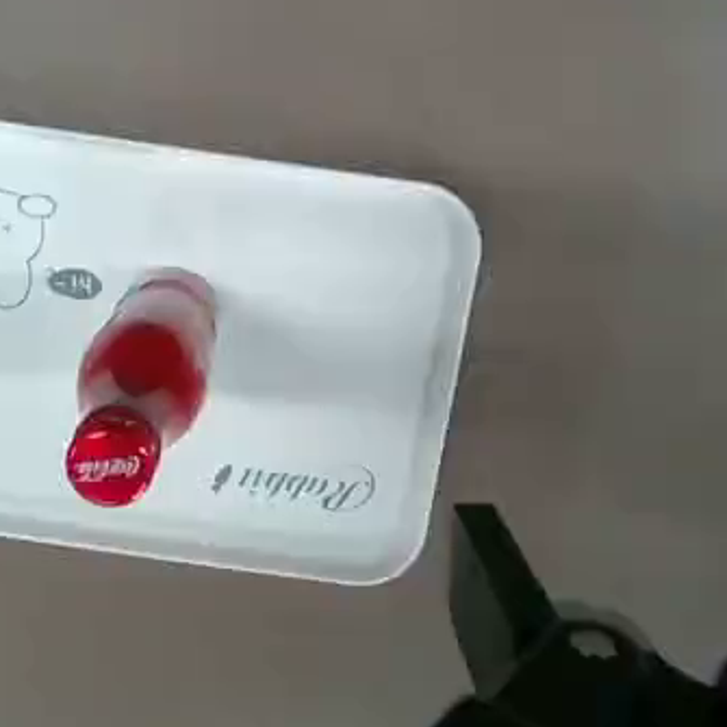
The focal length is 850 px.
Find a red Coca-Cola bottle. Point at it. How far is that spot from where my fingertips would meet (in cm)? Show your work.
Where the fingertips would meet: at (208, 515), depth ≈ 15.6 cm
Red Coca-Cola bottle: at (142, 391), depth ≈ 29.2 cm
Forward = object depth - fingertip depth = 29.2 - 15.6 = 13.6 cm
Right of the fingertips ≈ -3.0 cm
Down from the fingertips ≈ 0.1 cm
Distance = √(forward² + right² + down²) = √(13.6² + (-3.0)² + 0.1²) = 13.9 cm
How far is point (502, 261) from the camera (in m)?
0.439
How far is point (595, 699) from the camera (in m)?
0.086
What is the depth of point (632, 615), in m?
0.472
